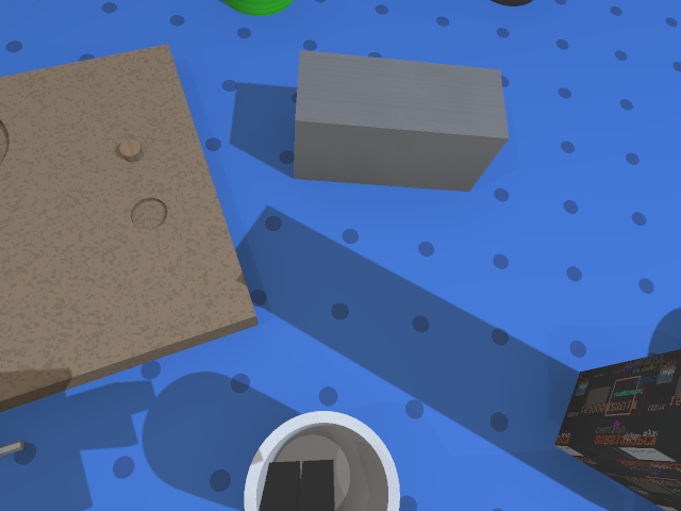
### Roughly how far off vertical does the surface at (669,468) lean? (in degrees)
0°

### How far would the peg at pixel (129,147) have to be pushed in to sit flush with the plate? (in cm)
0.6 centimeters

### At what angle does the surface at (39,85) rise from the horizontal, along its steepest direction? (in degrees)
0°

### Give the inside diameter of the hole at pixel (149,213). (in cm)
1.8 centimeters

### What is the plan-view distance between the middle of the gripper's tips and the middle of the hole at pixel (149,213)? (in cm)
14.2 centimeters

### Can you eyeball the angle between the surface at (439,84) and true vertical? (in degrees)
90°

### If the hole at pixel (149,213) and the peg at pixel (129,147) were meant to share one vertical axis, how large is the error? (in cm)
3.7 centimeters

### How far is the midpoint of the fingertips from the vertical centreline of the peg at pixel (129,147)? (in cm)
17.8 centimeters

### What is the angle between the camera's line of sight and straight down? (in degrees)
22°

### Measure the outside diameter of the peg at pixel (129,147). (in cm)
1.0 centimeters

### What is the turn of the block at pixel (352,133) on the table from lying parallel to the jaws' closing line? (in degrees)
4°

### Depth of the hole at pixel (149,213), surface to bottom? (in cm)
0.3 centimeters

